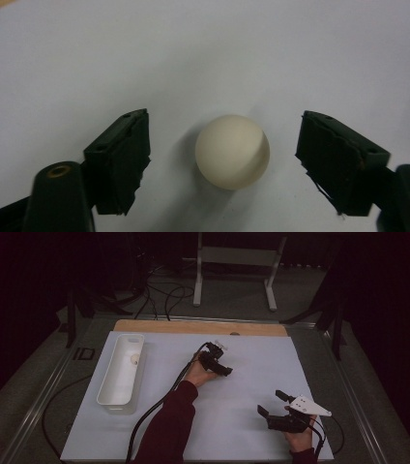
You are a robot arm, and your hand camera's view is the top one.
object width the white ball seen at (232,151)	38 mm
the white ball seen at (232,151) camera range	99 mm
